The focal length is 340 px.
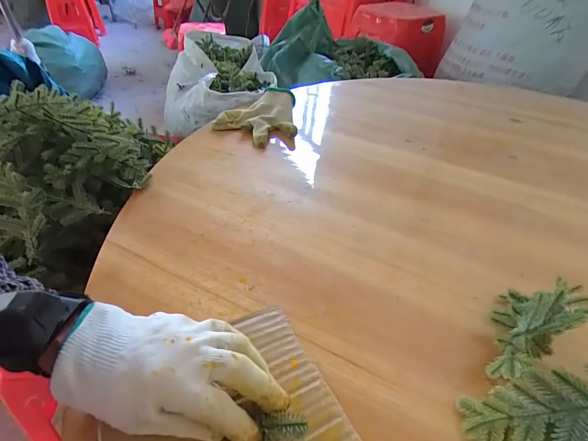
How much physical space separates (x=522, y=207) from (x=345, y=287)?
1.000ft

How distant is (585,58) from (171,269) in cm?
143.0

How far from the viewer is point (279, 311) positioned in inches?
12.97

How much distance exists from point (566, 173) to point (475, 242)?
0.295 meters

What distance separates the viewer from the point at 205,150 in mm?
533

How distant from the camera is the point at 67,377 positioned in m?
0.203

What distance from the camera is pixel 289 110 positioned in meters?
0.618

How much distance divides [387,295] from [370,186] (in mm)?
197

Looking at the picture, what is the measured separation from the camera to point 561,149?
65.1 cm

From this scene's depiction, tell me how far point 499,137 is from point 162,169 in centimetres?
63.7

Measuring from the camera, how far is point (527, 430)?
0.821ft

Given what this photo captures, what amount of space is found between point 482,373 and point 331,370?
0.132 m

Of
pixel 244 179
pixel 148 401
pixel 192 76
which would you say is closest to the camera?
pixel 148 401

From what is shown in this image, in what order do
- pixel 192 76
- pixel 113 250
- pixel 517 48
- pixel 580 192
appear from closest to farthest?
1. pixel 113 250
2. pixel 580 192
3. pixel 192 76
4. pixel 517 48

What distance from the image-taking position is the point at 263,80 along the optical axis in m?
0.810

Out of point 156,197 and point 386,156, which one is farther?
point 386,156

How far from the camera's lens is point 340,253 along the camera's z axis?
399mm

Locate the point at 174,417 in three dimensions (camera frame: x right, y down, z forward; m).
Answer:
(-0.076, 0.125, 0.209)

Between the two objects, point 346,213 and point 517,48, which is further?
point 517,48

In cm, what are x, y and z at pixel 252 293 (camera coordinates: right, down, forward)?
(-4.4, 7.6, 34.6)

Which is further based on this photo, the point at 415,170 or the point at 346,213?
the point at 415,170

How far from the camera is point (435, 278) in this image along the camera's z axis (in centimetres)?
38.9

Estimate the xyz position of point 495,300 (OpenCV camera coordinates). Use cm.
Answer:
(20.8, 8.3, 37.0)
